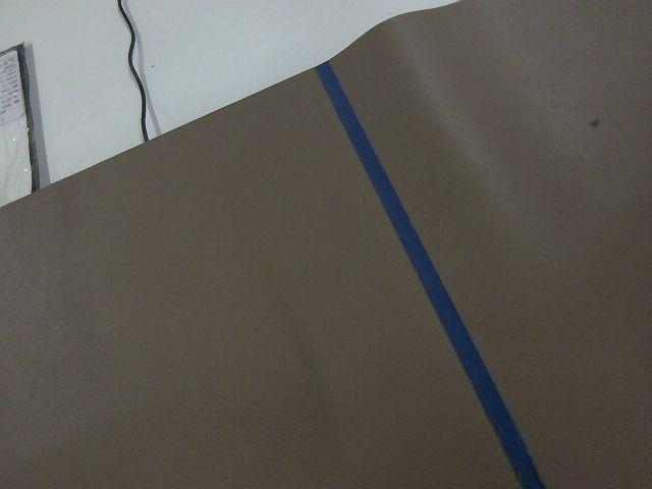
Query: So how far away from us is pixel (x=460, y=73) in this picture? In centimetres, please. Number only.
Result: 29.6
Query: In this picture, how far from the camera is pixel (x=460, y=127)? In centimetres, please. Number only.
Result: 28.4
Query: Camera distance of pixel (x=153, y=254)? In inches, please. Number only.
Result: 11.6
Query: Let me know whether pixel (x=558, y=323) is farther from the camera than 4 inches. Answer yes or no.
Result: yes
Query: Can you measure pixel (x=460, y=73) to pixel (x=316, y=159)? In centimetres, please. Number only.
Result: 10.5
